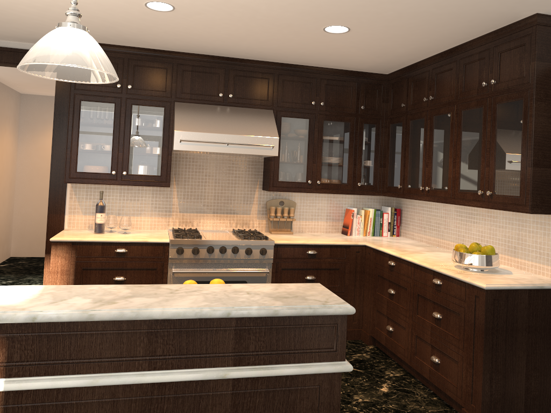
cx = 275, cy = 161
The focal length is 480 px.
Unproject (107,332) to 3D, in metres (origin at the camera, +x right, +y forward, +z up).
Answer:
(-0.48, 1.37, -0.49)

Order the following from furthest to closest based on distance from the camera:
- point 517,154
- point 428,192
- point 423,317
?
1. point 428,192
2. point 423,317
3. point 517,154

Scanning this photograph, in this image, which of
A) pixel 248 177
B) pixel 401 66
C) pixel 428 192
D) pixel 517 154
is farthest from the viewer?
pixel 248 177

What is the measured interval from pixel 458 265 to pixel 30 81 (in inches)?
227

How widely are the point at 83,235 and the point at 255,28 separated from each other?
224 cm

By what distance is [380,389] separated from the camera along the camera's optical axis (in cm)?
342

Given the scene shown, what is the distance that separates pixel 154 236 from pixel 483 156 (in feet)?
9.04

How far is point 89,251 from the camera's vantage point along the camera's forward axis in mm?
3894

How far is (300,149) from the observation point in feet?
15.3

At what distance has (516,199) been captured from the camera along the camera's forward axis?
307 cm

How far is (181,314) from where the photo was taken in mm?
1403

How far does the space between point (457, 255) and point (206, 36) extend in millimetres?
2520

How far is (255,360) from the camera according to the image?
1.47 meters

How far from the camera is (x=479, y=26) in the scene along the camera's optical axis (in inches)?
128

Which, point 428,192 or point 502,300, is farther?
point 428,192

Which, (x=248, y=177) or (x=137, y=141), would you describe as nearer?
(x=137, y=141)

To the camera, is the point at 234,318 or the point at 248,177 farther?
the point at 248,177

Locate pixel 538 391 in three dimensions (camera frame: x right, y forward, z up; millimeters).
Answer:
(1628, 2936, -1420)

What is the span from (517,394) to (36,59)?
3161 millimetres

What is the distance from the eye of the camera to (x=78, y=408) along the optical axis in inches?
53.4

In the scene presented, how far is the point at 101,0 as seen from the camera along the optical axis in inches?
123

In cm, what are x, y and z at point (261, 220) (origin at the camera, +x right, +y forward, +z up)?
(-15, 486, -60)

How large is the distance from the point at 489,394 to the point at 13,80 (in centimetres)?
649
